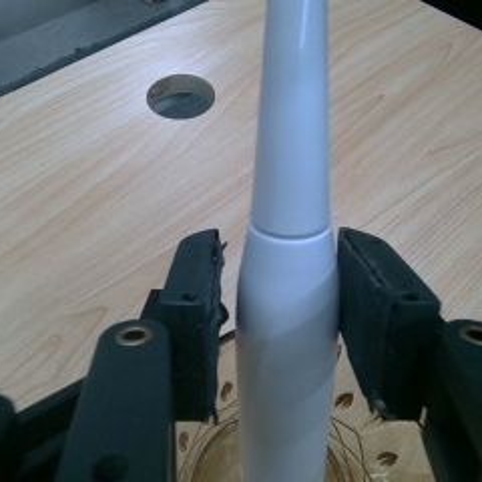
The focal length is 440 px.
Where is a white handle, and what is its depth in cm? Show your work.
Position in the image: (288, 332)
Edges: (246, 241), (334, 241)
Apparent span = 334 - 246 = 88 px
Actual span ≈ 1.8 cm
Depth = focal length · actual span / apparent span = 440 · 1.8 / 88 = 9.0 cm
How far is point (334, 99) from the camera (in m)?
0.319
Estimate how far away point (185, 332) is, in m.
0.076
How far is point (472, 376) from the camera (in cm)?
6.0
